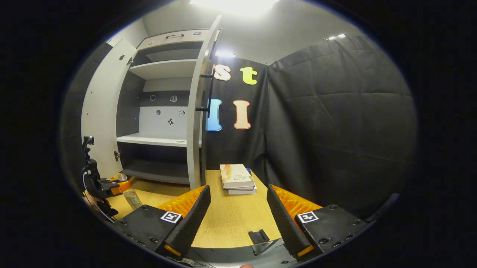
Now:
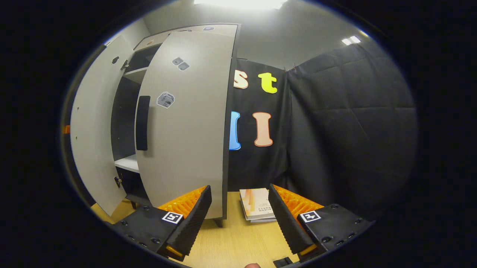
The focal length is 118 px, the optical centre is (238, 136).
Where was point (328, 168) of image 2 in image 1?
[300, 148]
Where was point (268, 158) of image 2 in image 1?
[247, 140]
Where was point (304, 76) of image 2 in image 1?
[281, 69]
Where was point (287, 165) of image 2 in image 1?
[264, 147]
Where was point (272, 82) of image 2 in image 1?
[253, 75]
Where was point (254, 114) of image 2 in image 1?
[234, 102]
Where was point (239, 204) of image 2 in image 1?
[219, 179]
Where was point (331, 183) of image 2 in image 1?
[304, 162]
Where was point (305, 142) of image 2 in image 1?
[279, 126]
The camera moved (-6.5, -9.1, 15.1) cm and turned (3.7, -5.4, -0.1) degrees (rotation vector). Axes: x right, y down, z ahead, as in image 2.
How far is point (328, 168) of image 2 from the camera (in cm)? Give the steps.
Match in image 1: (300, 148)
Lens distortion: too large to triangulate
Depth by eye ≈ 60.1 cm
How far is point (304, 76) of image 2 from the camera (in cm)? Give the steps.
Match in image 1: (281, 69)
Lens distortion: too large to triangulate
Depth by eye ≈ 82.2 cm
